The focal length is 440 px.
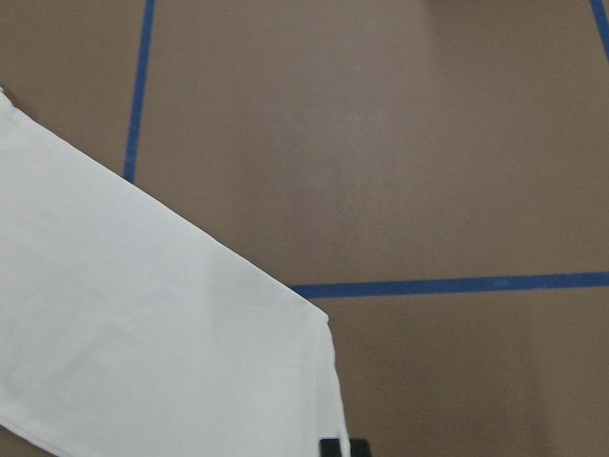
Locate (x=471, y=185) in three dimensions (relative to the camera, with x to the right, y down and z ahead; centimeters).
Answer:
(12.5, -3.1, 33.1)

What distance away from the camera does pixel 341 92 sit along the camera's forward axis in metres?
0.37

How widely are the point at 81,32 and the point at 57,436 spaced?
35.0 cm

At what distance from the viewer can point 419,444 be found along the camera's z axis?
277 millimetres

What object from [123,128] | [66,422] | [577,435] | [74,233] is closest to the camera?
[577,435]

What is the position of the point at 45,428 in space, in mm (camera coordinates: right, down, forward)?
(-179, 139, 301)

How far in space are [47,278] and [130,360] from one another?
96 mm

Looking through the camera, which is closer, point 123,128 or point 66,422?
point 66,422

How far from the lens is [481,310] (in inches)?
11.84

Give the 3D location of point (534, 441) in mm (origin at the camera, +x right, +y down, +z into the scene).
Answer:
(142, 133, 273)

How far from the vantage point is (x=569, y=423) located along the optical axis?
27.4 centimetres

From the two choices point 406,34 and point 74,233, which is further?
point 406,34

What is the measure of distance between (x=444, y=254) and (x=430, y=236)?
1.6cm

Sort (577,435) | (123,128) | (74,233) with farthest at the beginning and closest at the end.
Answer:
(123,128), (74,233), (577,435)

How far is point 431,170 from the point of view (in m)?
0.34

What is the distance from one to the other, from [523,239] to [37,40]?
46.3 centimetres

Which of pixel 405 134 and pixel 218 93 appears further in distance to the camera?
pixel 218 93

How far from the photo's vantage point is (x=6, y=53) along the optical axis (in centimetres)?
41.6

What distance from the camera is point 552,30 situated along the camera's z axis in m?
0.37

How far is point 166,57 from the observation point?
15.62 inches

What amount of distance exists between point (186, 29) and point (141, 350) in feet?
0.93

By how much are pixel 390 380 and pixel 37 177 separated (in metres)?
0.32

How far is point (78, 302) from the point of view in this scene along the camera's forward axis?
0.33 metres
